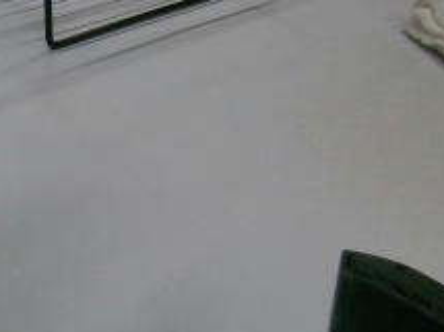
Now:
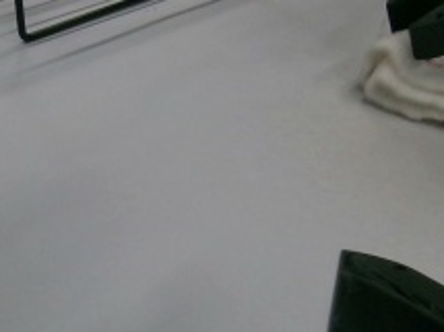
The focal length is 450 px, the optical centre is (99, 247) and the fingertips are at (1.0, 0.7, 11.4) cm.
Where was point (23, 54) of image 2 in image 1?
[50, 61]
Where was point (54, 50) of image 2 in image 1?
[82, 56]
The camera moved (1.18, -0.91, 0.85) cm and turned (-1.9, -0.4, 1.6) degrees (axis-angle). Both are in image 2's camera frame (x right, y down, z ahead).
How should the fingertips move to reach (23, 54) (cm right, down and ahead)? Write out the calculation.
Same point in image 1: (50, 61)
Lens distortion: small
With the camera's turn undone = (50, 61) rotated by (1.9, 0.4, -1.6) degrees = (47, 45)
Shift in x = 47 − 23 = 24 px
Pixels from centre = 47 − 99 = -52 px
Depth = (focal length × move right − pixels from centre × move ahead) / shift = (450 × 1.18 − (-52) × 0.85) / 24 = (531 − (-44.2)) / 24 = 575.2 / 24 = 24.0 cm
Right of the camera = (x − centre x) × depth / focal length = (23 − 99) × 24.0 / 450 = -4.1 cm
Down from the camera = (y − centre y) × depth / focal length = (54 − 247) × 24.0 / 450 = -10.3 cm
From the fingertips = (right, down, depth) − fingertips = (-4.1, -10.3, 24.0) − (1.0, 0.7, 11.4) = (-5.1, -11.0, 12.6) cm
Would the fingertips close on that exact spot? no
